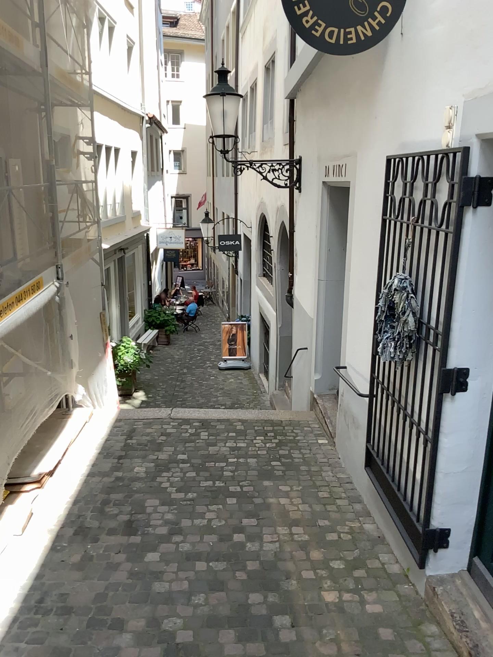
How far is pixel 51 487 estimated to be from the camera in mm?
4160

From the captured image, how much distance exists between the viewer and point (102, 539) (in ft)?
11.3

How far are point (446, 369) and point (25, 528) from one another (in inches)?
109

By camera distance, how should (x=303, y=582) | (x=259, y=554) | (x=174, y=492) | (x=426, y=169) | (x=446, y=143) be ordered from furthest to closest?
(x=174, y=492)
(x=259, y=554)
(x=303, y=582)
(x=426, y=169)
(x=446, y=143)

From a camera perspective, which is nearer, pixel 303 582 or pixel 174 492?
pixel 303 582

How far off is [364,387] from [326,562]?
1256mm

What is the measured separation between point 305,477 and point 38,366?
239 cm

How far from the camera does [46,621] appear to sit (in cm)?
267

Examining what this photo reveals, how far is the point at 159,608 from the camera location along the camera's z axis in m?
2.77

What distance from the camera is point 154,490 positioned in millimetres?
4176

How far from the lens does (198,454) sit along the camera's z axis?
194 inches

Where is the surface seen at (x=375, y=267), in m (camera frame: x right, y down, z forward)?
(0.86, -0.41, 3.72)

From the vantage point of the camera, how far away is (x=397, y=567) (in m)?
3.10

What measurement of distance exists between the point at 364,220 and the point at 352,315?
70 cm

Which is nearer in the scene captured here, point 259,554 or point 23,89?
point 259,554

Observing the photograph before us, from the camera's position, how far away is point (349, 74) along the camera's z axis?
417cm

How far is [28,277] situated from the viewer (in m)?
4.53

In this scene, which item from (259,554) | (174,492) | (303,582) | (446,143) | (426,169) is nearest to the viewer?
(446,143)

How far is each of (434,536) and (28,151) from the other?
3.97 metres

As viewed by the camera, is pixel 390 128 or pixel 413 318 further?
pixel 390 128

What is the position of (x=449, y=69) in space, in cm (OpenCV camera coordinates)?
(91, -116, 246)

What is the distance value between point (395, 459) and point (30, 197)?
344cm

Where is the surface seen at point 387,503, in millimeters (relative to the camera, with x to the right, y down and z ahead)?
(893, 1124, 3490)
